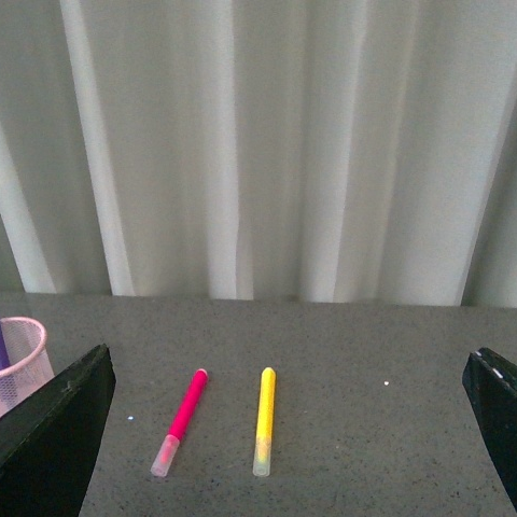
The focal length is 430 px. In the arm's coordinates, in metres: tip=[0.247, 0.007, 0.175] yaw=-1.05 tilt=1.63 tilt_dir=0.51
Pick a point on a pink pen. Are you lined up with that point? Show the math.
Pink pen: pixel (158, 469)
Where the gripper would land if it went straight down: below the image
Offset right in the image ≈ -0.096 m
Offset up in the image ≈ 0.188 m
Image right, in the arm's axes = (cos(yaw), sin(yaw)) = (cos(-1.05), sin(-1.05)) = (0.498, -0.867)
Image up, in the arm's axes = (-sin(yaw), cos(yaw)) = (0.867, 0.498)
Move = offset right · image right + offset up · image up = -0.096 · (0.498, -0.867) + 0.188 · (0.867, 0.498) = (0.115, 0.177) m
Target = tip + move = (0.247, 0.007) + (0.115, 0.177) = (0.362, 0.184) m
Distance to move = √(0.115² + 0.177²) = 0.211 m
Lined up (within 0.02 m)? 0.211 ≥ 0.02, so no
